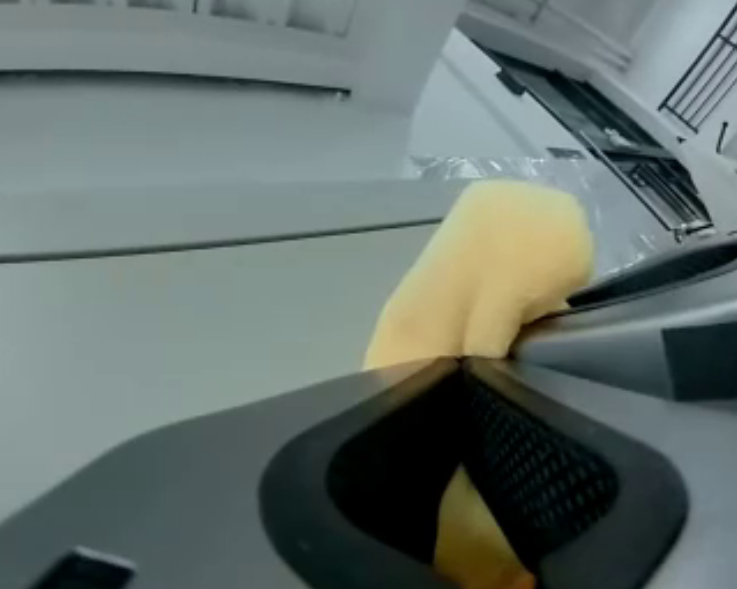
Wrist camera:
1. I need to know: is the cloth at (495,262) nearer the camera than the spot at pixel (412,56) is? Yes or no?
Yes.
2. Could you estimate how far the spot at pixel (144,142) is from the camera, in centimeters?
Approx. 72.2 centimeters.
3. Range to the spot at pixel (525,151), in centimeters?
Approx. 124.0 centimeters.
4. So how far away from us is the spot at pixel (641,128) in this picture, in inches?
Approx. 143.3 inches.
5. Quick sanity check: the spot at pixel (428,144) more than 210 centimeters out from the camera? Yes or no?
No.
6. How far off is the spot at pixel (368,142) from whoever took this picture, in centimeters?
Approx. 95.0 centimeters.
